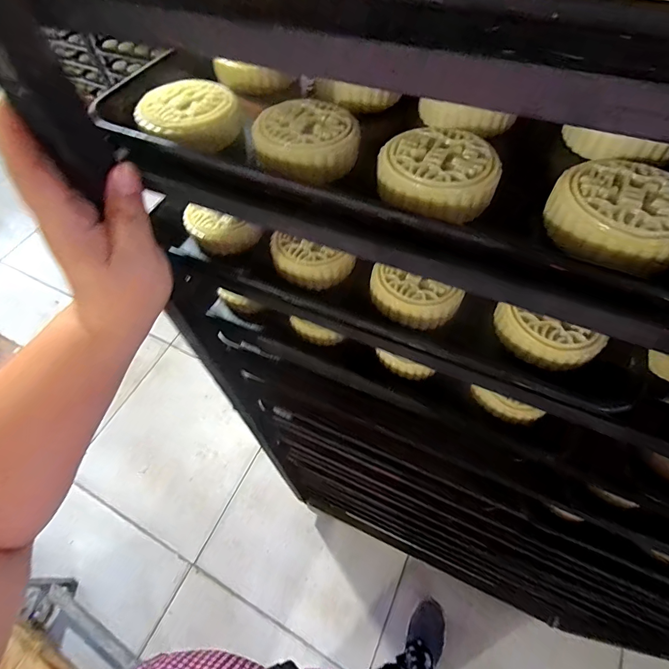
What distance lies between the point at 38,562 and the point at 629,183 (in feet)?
5.554

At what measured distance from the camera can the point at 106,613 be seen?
4.114ft

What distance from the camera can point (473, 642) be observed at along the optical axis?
47.40 inches

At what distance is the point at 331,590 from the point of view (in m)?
1.258

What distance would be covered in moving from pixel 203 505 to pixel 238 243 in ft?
4.310

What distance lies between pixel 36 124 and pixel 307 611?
138.7cm

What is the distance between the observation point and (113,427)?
5.035 feet

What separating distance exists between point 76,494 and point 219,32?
5.104 ft

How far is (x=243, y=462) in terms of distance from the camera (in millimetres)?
1458

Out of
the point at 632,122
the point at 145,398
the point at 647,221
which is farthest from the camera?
the point at 145,398

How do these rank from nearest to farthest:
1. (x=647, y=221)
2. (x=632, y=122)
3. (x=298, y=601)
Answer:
(x=632, y=122)
(x=647, y=221)
(x=298, y=601)

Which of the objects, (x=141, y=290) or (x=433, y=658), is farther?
(x=433, y=658)

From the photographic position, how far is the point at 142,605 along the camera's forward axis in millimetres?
1269

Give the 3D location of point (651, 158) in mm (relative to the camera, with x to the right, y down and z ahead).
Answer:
(201, -113, 243)

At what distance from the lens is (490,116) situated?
26.1 centimetres

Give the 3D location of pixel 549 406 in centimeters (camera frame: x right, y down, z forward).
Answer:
(14.1, 4.5, 26.5)

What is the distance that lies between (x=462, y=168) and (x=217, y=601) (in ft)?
4.797

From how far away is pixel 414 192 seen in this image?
21.8cm

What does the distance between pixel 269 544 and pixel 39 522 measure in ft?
3.732

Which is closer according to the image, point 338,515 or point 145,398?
point 338,515

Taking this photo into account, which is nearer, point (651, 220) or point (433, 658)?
point (651, 220)

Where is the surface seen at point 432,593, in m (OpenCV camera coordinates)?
(0.292, 0.764, 1.246)

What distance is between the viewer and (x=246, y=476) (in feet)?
4.687
